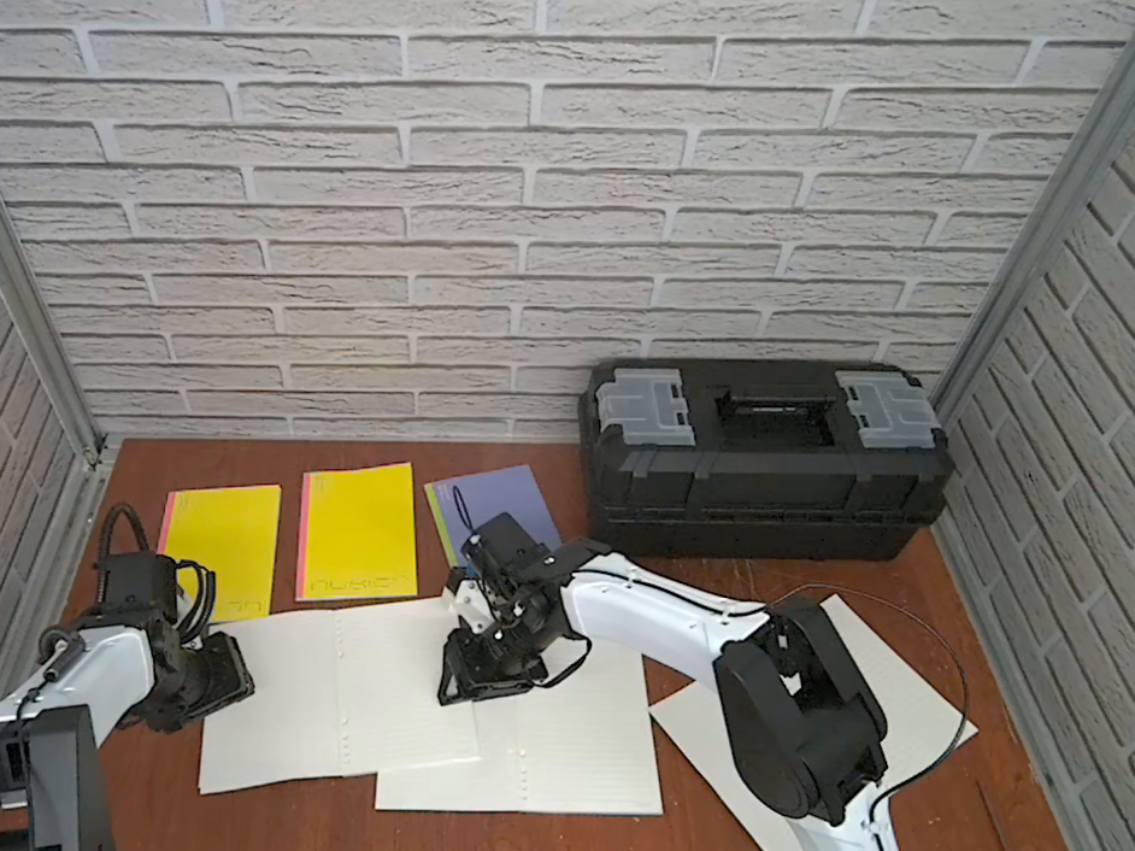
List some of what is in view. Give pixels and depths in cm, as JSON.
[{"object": "black plastic toolbox", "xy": [684, 458], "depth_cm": 98.7}]
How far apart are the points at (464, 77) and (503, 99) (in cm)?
4.5
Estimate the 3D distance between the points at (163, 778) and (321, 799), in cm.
17.0
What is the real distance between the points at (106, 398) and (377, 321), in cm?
40.6
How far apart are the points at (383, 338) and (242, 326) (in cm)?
18.2
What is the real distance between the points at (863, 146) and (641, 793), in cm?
73.3
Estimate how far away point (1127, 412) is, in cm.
88.7
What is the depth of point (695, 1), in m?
0.829
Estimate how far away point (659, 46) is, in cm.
85.9
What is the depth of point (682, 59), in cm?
87.1
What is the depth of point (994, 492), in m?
1.112
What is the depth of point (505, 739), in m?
0.946
